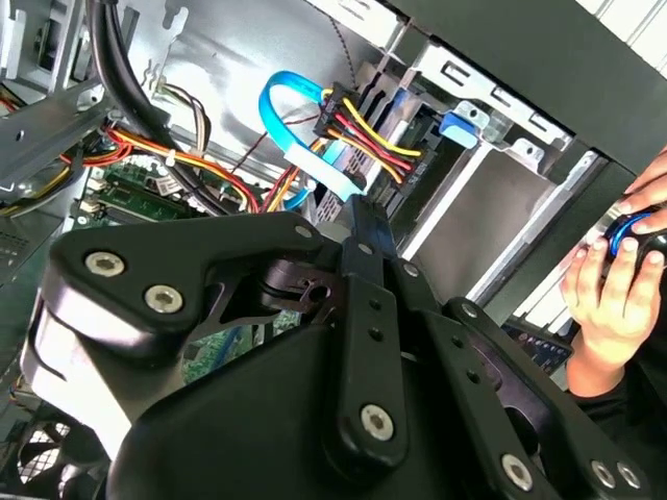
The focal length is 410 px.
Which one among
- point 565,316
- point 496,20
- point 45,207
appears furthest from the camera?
point 565,316

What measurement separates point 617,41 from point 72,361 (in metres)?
0.203

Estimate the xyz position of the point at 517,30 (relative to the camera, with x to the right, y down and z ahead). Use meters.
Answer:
(0.068, -0.080, 0.150)

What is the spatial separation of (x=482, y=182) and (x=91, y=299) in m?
0.265

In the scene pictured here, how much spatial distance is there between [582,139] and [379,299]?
0.138 m

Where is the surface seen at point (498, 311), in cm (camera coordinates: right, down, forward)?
(8.9, 3.5, 22.1)

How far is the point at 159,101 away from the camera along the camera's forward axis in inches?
12.01

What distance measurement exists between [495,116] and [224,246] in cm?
14.6

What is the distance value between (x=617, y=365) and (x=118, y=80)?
558 millimetres

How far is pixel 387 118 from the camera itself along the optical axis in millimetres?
214

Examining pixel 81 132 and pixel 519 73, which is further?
pixel 81 132

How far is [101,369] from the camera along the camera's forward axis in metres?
0.067

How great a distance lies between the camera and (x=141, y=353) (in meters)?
0.069

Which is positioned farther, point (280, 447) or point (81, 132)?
point (81, 132)

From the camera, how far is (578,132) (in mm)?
174

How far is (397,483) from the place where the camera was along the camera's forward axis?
0.064 m

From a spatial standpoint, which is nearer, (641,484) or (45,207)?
(641,484)

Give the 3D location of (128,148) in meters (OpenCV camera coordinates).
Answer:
(-0.136, -0.067, 0.274)

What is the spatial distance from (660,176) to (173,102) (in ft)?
1.383

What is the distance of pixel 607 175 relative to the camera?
0.186 m

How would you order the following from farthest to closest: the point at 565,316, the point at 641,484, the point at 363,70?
the point at 565,316 → the point at 363,70 → the point at 641,484

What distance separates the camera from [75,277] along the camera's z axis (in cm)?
6.7

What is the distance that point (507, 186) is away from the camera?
0.255 m
